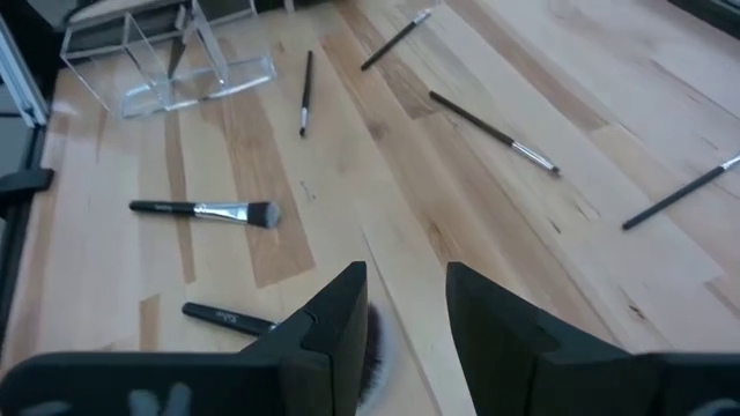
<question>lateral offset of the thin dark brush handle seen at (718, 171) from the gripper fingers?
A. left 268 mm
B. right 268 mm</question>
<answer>B</answer>
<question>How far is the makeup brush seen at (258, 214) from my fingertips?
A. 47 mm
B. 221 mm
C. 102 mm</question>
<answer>B</answer>
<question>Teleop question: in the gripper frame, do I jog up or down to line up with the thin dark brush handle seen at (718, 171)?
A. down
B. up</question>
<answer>A</answer>
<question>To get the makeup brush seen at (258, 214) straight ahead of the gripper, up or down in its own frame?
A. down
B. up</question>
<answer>A</answer>
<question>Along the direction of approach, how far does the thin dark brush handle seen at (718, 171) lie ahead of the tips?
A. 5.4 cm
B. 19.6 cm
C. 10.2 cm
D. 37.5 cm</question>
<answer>B</answer>
